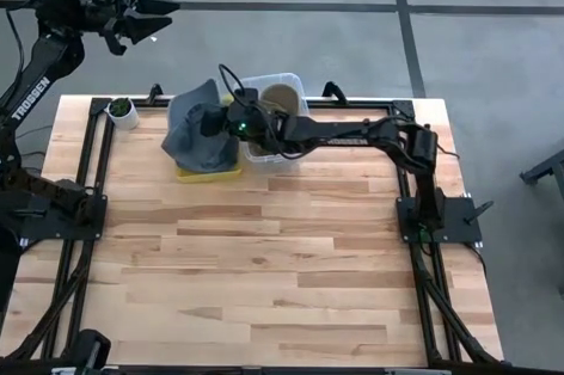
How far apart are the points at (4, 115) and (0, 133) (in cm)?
3.1
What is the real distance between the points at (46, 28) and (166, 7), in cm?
22.2
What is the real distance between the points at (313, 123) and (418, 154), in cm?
20.5
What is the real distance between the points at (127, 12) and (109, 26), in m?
0.049
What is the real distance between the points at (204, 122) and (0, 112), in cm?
38.0
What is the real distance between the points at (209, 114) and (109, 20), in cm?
28.5
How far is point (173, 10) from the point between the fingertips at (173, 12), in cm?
2.1
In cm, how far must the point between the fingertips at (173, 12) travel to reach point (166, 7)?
2.7
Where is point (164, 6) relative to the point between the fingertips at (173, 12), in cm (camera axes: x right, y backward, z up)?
-2.0, -1.6, 1.7
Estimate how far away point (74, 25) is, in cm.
68.5
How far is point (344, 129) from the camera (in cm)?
73.8
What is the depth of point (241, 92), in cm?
84.3
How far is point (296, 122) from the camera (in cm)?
78.2
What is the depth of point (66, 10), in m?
0.638
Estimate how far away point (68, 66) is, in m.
0.697
